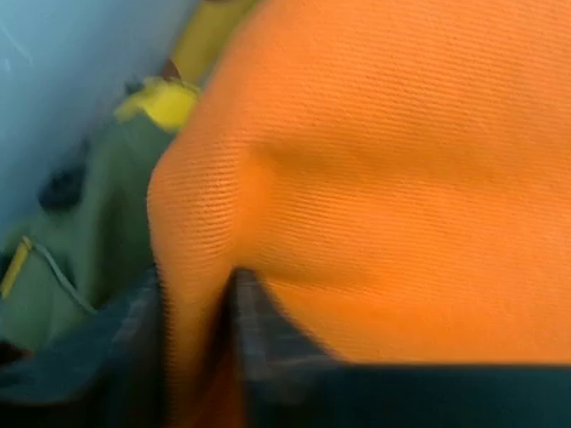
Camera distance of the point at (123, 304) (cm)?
11.0 centimeters
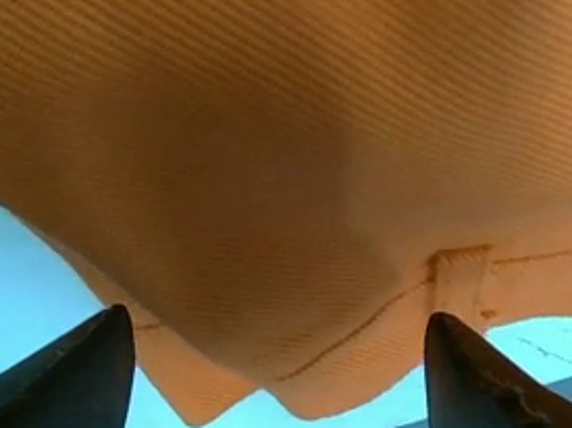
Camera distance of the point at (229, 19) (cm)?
12.4 centimeters
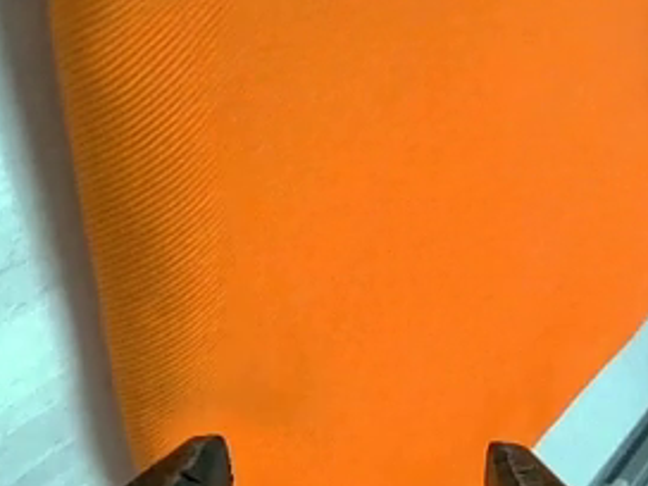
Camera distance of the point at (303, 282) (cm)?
20.6 centimeters
